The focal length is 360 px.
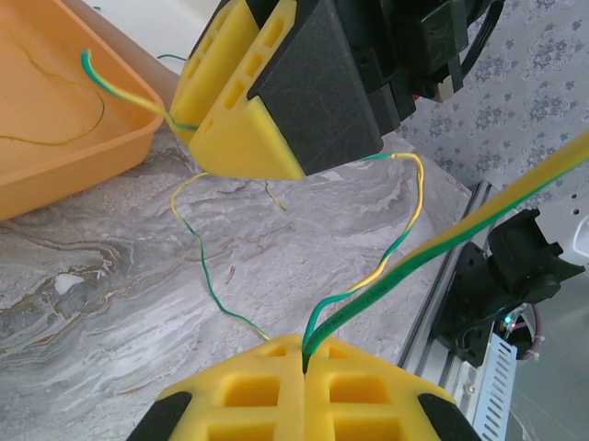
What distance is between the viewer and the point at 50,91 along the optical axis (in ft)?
1.399

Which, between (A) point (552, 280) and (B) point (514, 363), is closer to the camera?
(A) point (552, 280)

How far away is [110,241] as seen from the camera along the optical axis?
0.353 m

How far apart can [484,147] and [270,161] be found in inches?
26.92

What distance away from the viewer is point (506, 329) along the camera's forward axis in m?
0.493

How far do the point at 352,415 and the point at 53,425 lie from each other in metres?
0.294

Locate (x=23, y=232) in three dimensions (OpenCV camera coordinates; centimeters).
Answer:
(-25.1, 1.1, 32.5)

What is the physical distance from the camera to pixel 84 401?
0.887 feet

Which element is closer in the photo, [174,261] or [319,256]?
[174,261]

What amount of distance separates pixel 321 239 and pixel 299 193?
0.246 feet

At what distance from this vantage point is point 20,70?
0.429 meters

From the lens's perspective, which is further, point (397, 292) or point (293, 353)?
point (397, 292)

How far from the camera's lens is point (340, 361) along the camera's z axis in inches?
2.96

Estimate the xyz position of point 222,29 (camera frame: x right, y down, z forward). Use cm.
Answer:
(-3.1, -7.8, 14.7)

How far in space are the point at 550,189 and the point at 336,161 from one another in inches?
27.36

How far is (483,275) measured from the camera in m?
0.450

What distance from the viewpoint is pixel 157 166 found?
429mm
